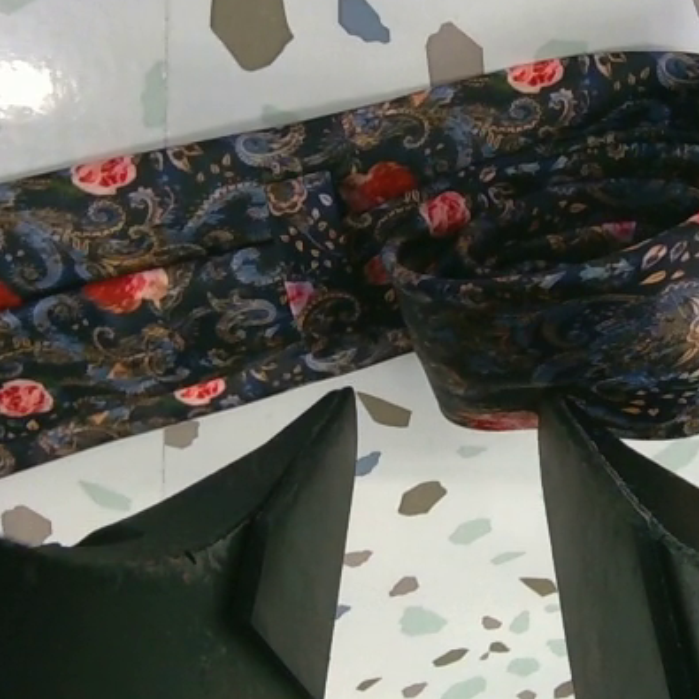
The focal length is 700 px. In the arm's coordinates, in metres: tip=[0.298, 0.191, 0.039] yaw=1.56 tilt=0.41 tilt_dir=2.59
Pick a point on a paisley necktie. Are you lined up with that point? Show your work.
Paisley necktie: pixel (563, 225)
Going straight down, the gripper lands at: (445, 405)
Offset right in the picture ≈ 0.031 m
Offset up in the picture ≈ 0.032 m
Picture right, in the arm's axes = (cos(yaw), sin(yaw)) = (cos(1.56), sin(1.56)) = (0.011, 1.000)
Picture up, in the arm's axes = (-sin(yaw), cos(yaw)) = (-1.000, 0.011)
Move = offset right × picture right + offset up × picture up = 0.031 × (0.011, 1.000) + 0.032 × (-1.000, 0.011) = (-0.032, 0.031) m
Goal = tip + move = (0.298, 0.191) + (-0.032, 0.031) = (0.266, 0.222) m
Length of the move = √((-0.032)² + 0.031²) = 0.045 m
Lined up (within 0.02 m)? 0.045 ≥ 0.02, so no
